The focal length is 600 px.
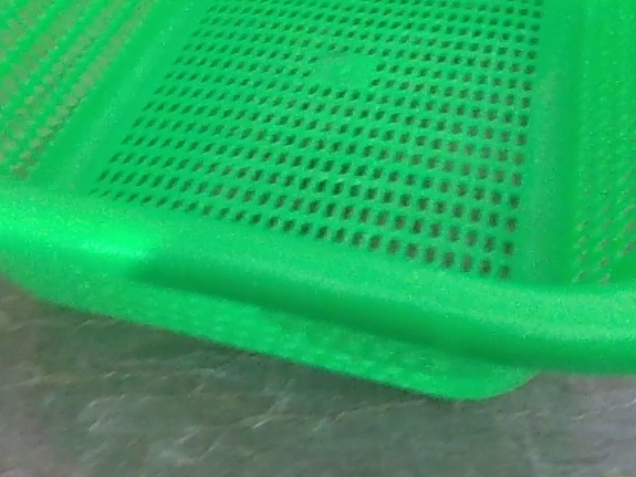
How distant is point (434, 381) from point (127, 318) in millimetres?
102

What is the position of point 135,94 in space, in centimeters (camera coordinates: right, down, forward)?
(-8.6, -6.7, 28.1)

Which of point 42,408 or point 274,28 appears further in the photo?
point 274,28

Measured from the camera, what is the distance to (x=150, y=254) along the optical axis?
0.106 m

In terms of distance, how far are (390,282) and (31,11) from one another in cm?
20.8

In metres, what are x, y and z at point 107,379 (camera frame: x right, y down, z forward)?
(-0.071, 0.048, 0.197)

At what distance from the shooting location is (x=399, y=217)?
232 millimetres

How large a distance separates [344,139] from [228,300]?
0.536 feet

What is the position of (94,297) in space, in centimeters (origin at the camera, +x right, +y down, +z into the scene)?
(-7.1, 1.9, 18.5)

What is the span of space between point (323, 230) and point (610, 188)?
0.317 ft

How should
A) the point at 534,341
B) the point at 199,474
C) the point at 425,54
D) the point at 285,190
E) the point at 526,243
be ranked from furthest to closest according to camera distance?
the point at 425,54
the point at 285,190
the point at 526,243
the point at 199,474
the point at 534,341

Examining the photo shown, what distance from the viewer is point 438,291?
98mm

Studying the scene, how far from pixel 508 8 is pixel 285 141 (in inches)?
5.63

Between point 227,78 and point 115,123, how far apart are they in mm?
57

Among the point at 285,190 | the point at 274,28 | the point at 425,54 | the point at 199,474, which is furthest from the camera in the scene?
the point at 274,28

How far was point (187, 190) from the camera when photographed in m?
0.246

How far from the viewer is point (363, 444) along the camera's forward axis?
0.591 ft

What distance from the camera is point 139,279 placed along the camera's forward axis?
0.109 m

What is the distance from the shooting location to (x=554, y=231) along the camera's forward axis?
0.723ft

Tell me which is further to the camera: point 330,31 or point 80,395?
point 330,31

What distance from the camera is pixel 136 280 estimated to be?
0.110 metres

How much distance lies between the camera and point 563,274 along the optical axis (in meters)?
0.203
